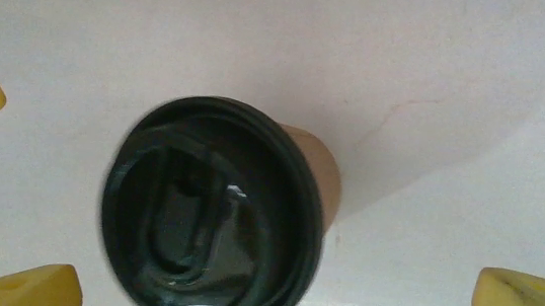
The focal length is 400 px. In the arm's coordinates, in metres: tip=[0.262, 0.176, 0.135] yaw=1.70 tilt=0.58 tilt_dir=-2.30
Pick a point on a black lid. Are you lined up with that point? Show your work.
Black lid: pixel (214, 224)
Spot straight below the gripper: (324, 242)
Offset right in the image ~ -0.031 m
Offset up in the image ~ 0.007 m
Image right, in the arm's axes = (cos(yaw), sin(yaw)) = (cos(1.70), sin(1.70)) = (-0.129, 0.992)
Image up, in the arm's axes = (-sin(yaw), cos(yaw)) = (-0.992, -0.129)
Move = offset right * image right + offset up * image up = -0.031 * (-0.129, 0.992) + 0.007 * (-0.992, -0.129) = (-0.003, -0.032) m
New position = tip + move = (0.262, 0.176) + (-0.003, -0.032) = (0.259, 0.144) m
Length of the move = sqrt((-0.003)**2 + (-0.032)**2) = 0.032 m
Lined up (within 0.02 m)? 0.032 >= 0.02, so no
